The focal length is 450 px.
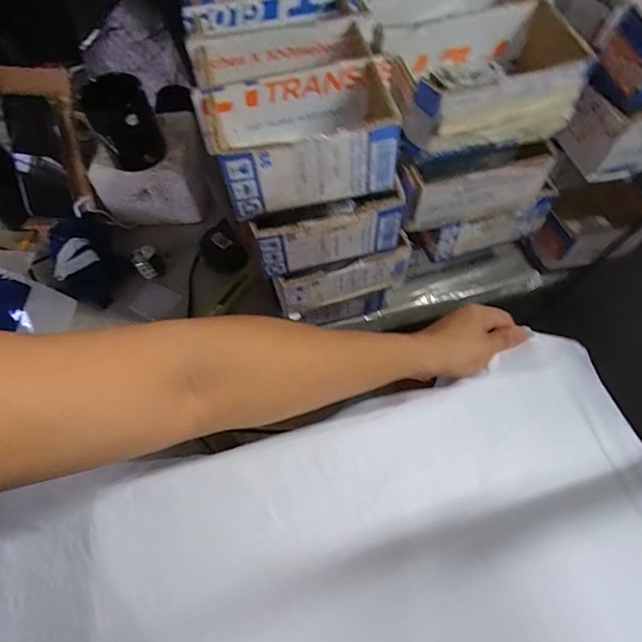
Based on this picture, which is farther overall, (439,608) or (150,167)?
(150,167)

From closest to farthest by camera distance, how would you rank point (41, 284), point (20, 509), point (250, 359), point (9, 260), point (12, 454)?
point (12, 454) < point (250, 359) < point (20, 509) < point (41, 284) < point (9, 260)

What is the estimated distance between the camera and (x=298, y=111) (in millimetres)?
449

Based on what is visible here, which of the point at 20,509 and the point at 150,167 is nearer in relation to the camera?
the point at 20,509

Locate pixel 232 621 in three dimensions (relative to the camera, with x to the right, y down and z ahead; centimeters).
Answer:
(-7.2, 24.5, 36.7)

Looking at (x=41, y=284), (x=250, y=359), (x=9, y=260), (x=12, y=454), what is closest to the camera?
(x=12, y=454)

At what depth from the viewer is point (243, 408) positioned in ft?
1.164

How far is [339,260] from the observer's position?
0.503m

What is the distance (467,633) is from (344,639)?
0.324ft

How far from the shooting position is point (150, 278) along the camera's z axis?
0.701 meters

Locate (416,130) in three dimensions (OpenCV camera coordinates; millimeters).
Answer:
(92, -185, 438)

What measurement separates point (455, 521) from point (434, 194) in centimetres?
31.7

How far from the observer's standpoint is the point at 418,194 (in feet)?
1.540

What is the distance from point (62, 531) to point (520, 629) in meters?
0.403

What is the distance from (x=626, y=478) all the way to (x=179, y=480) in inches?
16.07

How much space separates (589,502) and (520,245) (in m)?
0.438

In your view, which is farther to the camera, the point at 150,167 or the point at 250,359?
the point at 150,167

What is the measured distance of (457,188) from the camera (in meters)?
0.473

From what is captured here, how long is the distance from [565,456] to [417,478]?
5.56 inches

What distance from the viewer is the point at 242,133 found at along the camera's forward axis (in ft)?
1.482

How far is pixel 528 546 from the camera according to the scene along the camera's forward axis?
387 mm

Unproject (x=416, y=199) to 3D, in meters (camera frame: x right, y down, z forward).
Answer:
(0.101, -0.128, 0.474)

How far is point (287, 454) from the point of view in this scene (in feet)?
1.380
